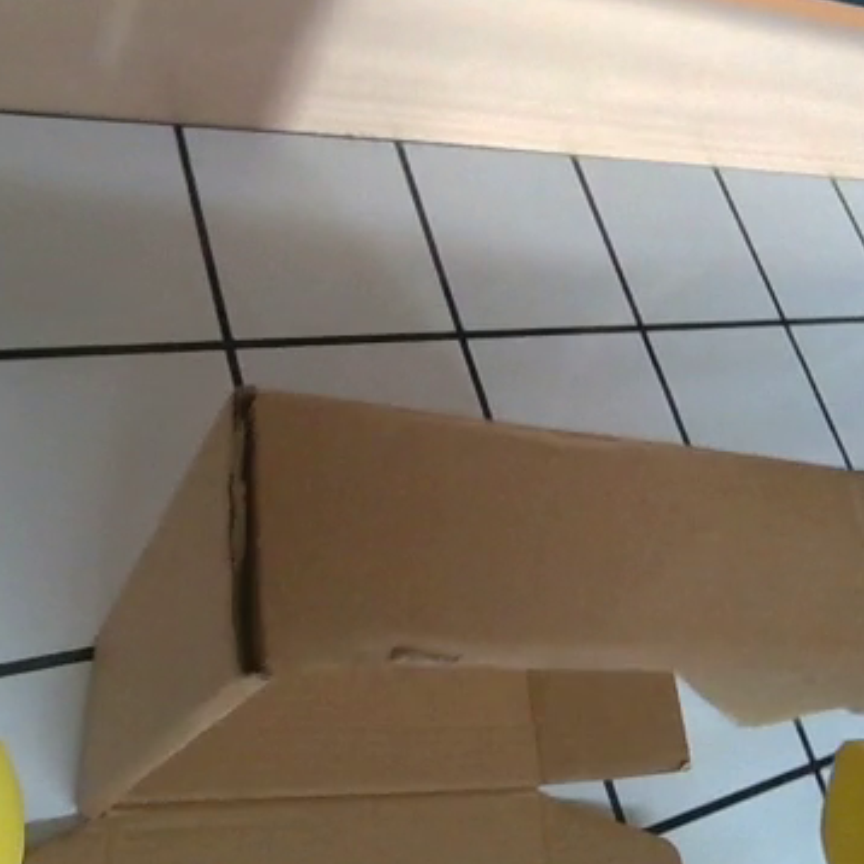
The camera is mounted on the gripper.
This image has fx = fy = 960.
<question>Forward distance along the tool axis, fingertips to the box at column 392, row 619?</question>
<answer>5.4 cm.</answer>
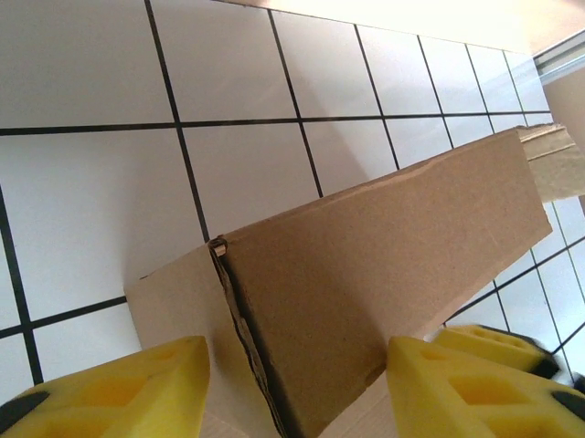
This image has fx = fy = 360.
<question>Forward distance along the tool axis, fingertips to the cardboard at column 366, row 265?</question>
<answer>1.3 cm.</answer>
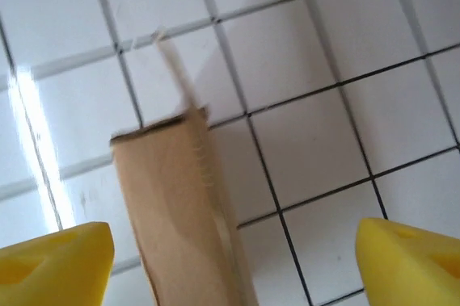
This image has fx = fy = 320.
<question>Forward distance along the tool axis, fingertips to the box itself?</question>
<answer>3.8 cm.</answer>
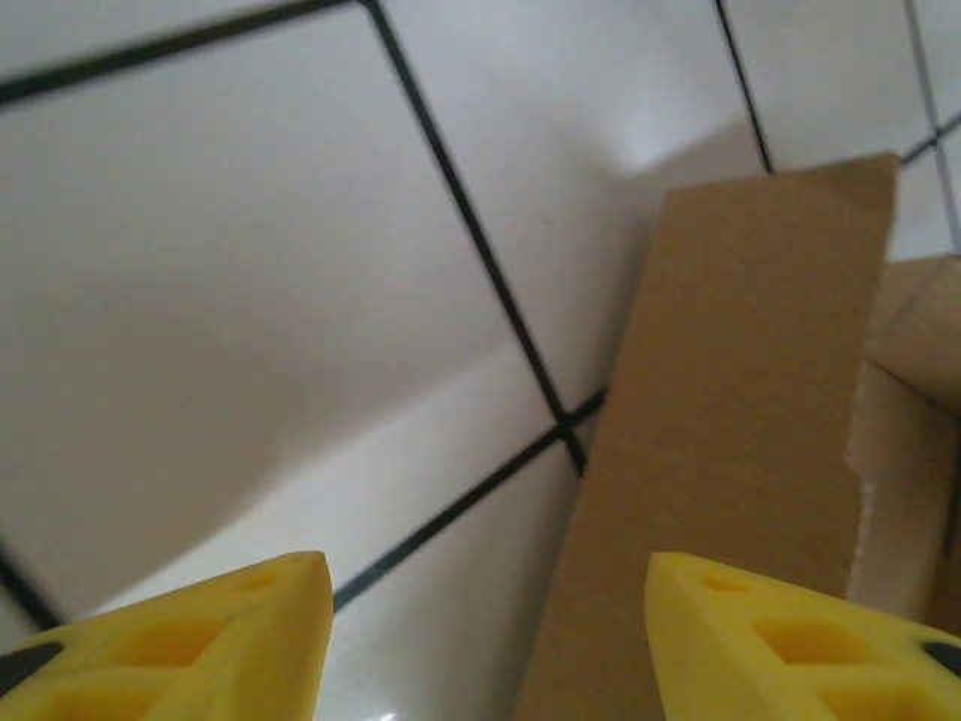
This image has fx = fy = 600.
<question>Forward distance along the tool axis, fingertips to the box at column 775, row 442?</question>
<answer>2.0 cm.</answer>
